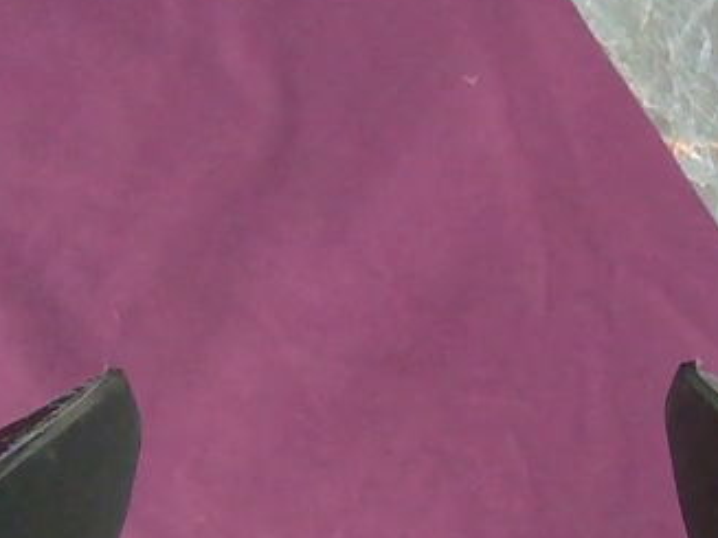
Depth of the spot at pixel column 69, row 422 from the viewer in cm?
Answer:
12.1 centimeters or so.
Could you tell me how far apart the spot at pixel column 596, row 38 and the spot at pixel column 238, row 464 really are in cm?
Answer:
It's about 24.8 centimeters.
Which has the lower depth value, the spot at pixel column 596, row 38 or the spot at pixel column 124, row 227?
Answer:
Should be the spot at pixel column 124, row 227.
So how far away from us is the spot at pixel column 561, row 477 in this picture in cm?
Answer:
It's roughly 44.5 centimeters from the lens.
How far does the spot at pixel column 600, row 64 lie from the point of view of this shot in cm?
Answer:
The camera is 43.3 centimeters from the spot at pixel column 600, row 64.
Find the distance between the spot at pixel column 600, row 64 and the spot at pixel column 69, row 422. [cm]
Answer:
approx 36.3 centimeters
